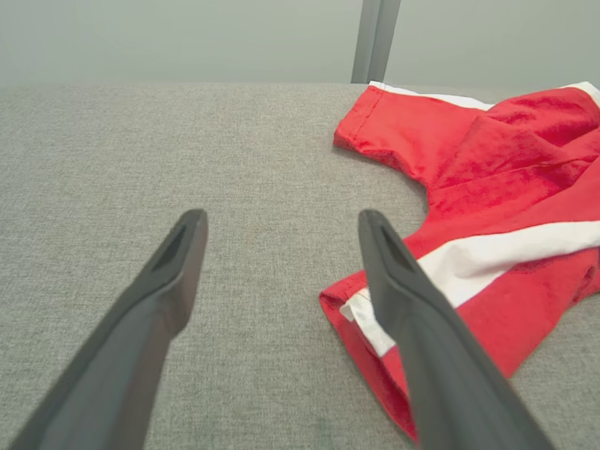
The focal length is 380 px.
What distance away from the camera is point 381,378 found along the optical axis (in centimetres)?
16.6

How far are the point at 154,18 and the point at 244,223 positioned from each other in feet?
1.822

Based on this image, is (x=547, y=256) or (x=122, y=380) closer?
(x=122, y=380)

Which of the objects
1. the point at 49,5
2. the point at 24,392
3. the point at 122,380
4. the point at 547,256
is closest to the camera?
the point at 122,380

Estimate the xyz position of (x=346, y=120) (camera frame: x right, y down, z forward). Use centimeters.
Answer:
(3.6, -8.1, 29.8)

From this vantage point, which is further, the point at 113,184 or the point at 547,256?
the point at 113,184

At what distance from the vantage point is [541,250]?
188 mm

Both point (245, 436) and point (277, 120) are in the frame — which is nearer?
point (245, 436)

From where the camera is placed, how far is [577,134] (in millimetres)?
286

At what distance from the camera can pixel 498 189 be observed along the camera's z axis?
0.246m

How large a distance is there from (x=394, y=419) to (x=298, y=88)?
31.3cm

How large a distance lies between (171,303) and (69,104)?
0.332 metres

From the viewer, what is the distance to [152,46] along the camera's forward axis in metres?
0.637

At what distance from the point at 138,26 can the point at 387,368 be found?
0.676 meters

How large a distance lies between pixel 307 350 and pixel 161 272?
111 mm

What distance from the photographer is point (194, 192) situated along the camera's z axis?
0.246 m

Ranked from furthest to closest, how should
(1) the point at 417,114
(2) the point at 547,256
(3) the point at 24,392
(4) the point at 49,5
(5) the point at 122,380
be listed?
(4) the point at 49,5
(1) the point at 417,114
(2) the point at 547,256
(3) the point at 24,392
(5) the point at 122,380

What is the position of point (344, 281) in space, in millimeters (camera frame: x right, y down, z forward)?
(23, 29, 199)

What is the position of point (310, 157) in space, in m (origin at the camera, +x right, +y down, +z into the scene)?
(0.008, -0.050, 0.284)

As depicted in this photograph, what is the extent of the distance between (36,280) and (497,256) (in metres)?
0.228

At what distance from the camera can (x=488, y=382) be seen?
0.066 metres

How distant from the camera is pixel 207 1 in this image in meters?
0.604

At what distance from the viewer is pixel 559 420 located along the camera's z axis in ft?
0.552
